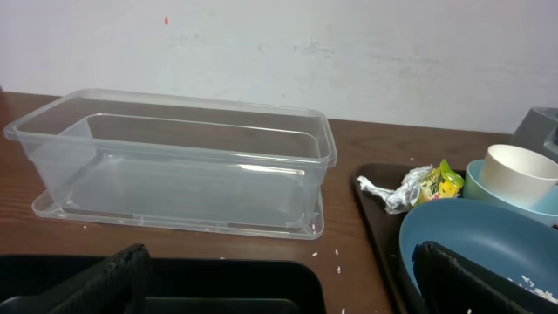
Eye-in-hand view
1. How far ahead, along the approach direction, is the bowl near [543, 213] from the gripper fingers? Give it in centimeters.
18.5
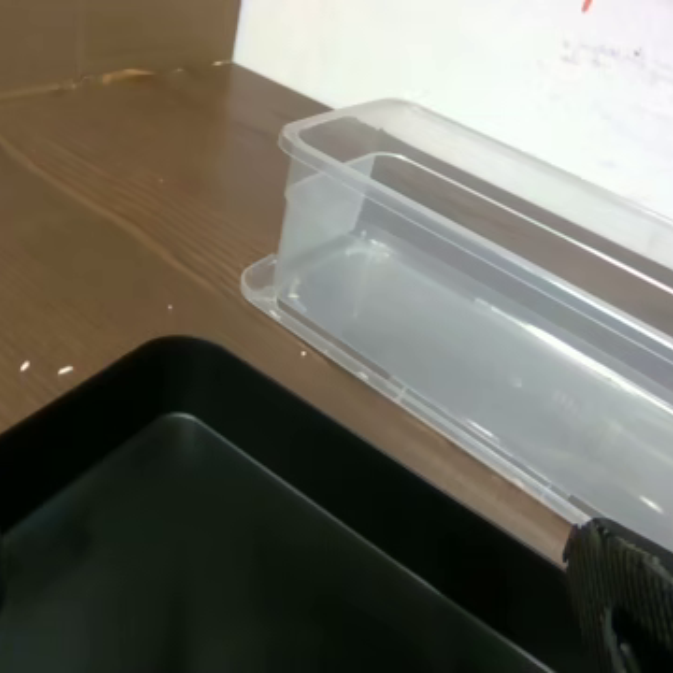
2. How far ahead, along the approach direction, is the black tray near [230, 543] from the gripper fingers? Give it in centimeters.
10.8
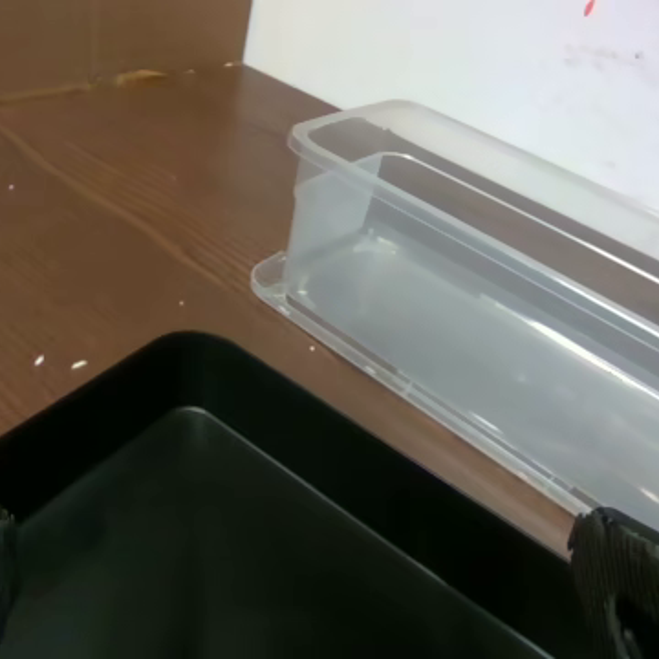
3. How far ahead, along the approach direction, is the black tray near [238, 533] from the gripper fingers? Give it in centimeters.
10.7
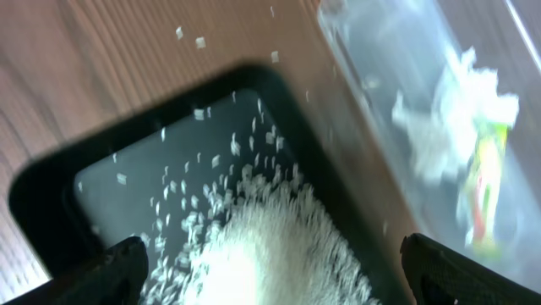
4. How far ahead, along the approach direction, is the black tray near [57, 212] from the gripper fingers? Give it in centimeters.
8.3
